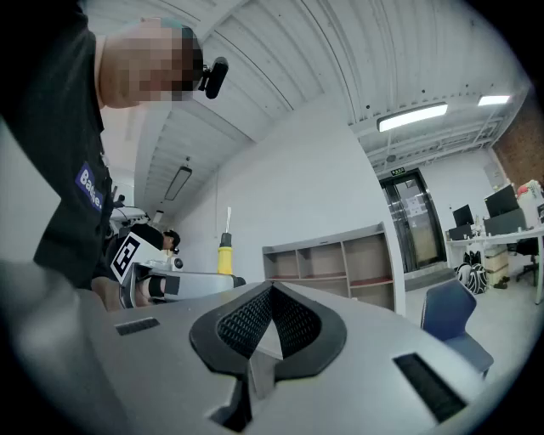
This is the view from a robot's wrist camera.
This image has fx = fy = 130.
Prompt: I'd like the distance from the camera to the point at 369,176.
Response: 0.748 metres

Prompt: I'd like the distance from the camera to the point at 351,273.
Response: 0.710 metres

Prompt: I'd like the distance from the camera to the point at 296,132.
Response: 1.226 metres

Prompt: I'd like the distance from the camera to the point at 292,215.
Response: 1.071 metres

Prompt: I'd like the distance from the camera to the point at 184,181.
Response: 1.835 metres

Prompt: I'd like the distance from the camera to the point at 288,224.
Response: 1.079 metres

